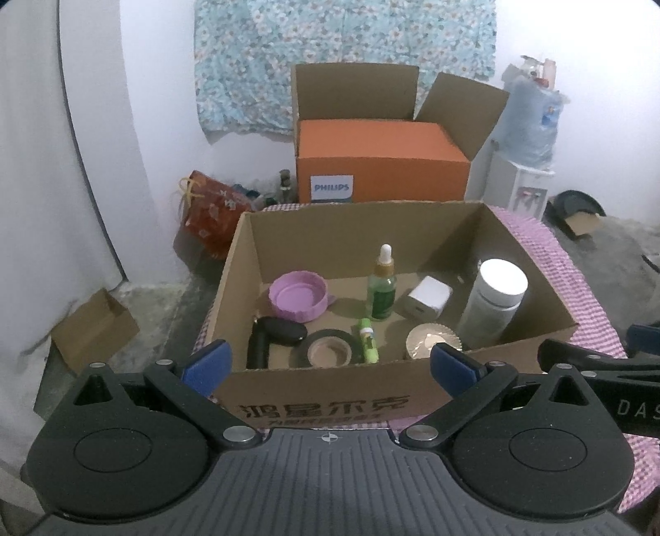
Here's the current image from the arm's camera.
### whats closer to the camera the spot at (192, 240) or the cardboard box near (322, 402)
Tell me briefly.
The cardboard box near (322, 402) is closer.

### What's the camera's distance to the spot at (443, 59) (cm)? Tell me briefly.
I'd say 108.6 centimetres.

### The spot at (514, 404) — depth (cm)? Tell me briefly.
Somewhere near 8.0 centimetres.

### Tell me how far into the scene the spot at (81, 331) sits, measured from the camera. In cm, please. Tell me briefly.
Roughly 85.7 centimetres.

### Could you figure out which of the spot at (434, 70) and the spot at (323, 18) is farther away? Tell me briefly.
Farther: the spot at (434, 70)

